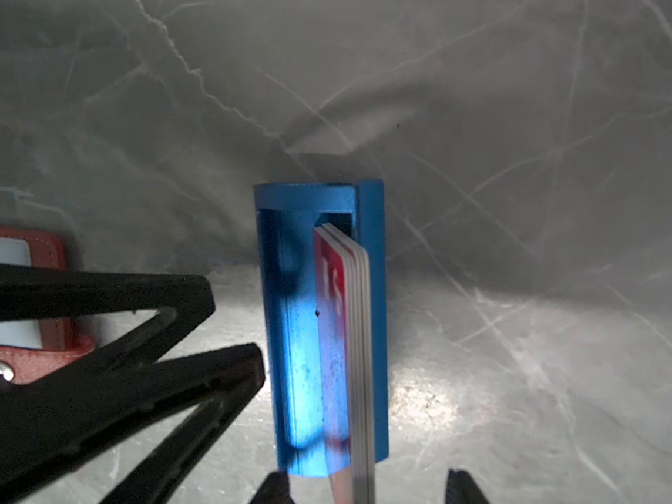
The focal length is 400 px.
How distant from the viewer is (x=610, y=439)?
13.8 cm

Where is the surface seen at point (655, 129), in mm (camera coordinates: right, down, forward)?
(100, -36, 118)

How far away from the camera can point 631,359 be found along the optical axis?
0.13 metres

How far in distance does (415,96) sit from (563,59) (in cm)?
4.6

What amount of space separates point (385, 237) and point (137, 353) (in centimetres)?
9.1

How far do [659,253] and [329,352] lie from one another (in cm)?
11.2

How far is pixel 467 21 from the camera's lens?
12.4cm

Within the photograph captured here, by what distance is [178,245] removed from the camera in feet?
0.53

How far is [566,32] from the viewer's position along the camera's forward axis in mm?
118

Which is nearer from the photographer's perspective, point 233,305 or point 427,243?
point 427,243

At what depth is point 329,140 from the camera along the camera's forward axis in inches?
5.53

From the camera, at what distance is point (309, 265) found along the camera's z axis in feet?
0.43

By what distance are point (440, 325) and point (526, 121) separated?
7.2 centimetres

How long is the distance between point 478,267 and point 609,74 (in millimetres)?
69

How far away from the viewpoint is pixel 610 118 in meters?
0.12

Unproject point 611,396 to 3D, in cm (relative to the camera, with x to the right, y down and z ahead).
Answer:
(10.0, 5.0, 13.5)

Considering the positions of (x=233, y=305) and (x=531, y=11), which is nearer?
(x=531, y=11)

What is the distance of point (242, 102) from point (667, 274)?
15.6cm

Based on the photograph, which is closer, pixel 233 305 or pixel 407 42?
pixel 407 42

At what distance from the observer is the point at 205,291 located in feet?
0.47

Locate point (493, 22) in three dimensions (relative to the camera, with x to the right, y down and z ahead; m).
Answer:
(0.049, -0.067, 0.122)
